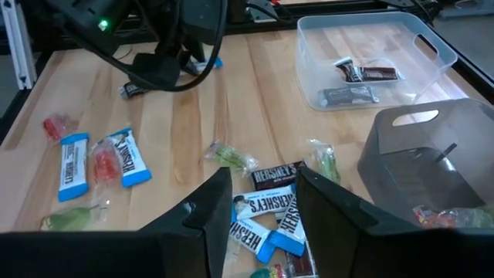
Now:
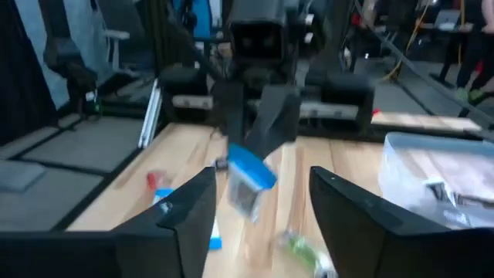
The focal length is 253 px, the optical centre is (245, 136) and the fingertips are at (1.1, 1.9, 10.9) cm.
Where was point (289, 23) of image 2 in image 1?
out of view
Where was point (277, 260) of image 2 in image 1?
[208, 173]
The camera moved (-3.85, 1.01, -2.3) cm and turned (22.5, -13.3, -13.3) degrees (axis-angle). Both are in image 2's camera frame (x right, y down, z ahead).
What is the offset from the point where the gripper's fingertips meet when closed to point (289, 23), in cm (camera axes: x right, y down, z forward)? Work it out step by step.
In image 1: out of view, so can't triangulate
Depth ≈ 19.4 cm
Right of the camera = (x − centre x) × depth / focal length = (289 − 245) × 19.4 / 253 = 3.4 cm
Down from the camera = (y − centre y) × depth / focal length = (23 − 136) × 19.4 / 253 = -8.7 cm
From the fingertips = (right, down, depth) − fingertips = (3.4, -8.7, 19.4) − (1.1, 1.9, 10.9) = (2.3, -10.6, 8.5) cm
Would the fingertips close on that exact spot? no
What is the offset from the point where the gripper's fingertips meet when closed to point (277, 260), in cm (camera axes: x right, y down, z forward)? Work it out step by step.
In image 1: (208, 173)
Lens distortion: small
With the camera's turn undone = (208, 173) rotated by (-22.5, 13.3, 13.3) degrees = (245, 281)
Disparity in x = 245 − 277 = -32 px
Pixels from centre = 245 − 245 = 0 px
Depth = (focal length × move right − pixels from centre × move ahead) / disparity = (253 × (-3.85) − 0 × (-2.3)) / (-32) = (-974.05 − 0) / (-32) = -974.05 / (-32) = 30.4 cm
Right of the camera = (x − centre x) × depth / focal length = (277 − 245) × 30.4 / 253 = 3.8 cm
Down from the camera = (y − centre y) × depth / focal length = (260 − 136) × 30.4 / 253 = 14.9 cm
From the fingertips = (right, down, depth) − fingertips = (3.8, 14.9, 30.4) − (1.1, 1.9, 10.9) = (2.7, 13.0, 19.5) cm
Would the fingertips close on that exact spot? no
